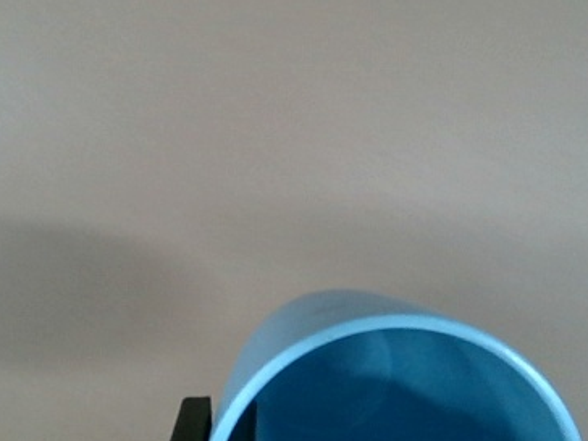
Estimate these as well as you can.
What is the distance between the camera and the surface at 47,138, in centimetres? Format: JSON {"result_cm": 30.9}
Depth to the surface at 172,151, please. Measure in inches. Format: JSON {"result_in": 12.6}
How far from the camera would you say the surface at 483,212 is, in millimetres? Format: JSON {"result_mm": 356}
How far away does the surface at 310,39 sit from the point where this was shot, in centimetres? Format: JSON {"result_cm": 33.0}
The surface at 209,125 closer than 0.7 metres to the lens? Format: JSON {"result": true}
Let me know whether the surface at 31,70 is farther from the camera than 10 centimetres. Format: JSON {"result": true}
